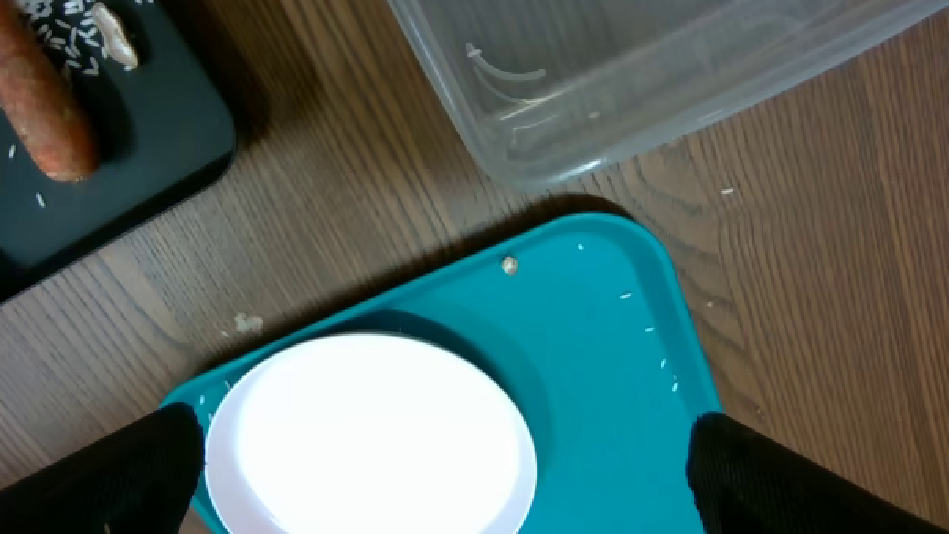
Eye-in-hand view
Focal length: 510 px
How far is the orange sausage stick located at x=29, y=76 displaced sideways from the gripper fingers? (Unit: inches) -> Lining my fingers up with the orange sausage stick located at x=29, y=76 takes a sideways move of 6.9 inches left.
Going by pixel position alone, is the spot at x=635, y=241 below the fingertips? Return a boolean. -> False.
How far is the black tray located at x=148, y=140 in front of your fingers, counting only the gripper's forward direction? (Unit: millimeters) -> Ignoring sideways offset, the black tray located at x=148, y=140 is ahead of the fingertips along the gripper's pointing direction by 172 millimeters.
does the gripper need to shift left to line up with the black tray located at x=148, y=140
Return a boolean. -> true
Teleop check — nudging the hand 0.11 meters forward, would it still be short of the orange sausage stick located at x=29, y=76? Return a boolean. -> true
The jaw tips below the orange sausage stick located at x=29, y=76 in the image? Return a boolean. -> True.
